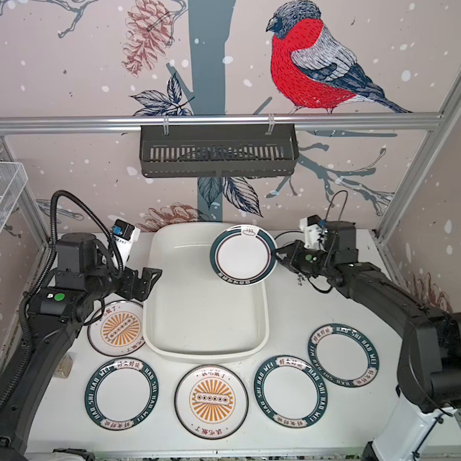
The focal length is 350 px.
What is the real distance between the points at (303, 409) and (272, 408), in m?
0.072
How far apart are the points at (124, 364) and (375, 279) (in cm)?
62.6
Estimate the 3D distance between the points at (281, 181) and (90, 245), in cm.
73.4
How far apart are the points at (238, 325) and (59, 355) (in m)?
0.541
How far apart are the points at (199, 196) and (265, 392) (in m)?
0.634
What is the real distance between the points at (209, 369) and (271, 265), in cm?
31.0
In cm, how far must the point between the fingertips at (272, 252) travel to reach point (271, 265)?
3.9
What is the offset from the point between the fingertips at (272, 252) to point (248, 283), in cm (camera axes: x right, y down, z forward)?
-7.0, 7.8, -3.0
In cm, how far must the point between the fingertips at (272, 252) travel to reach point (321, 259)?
15.8
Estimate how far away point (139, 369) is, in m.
0.917
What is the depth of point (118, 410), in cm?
84.9
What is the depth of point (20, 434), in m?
0.425
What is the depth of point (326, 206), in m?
1.207
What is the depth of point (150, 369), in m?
0.908
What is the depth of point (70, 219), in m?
1.225
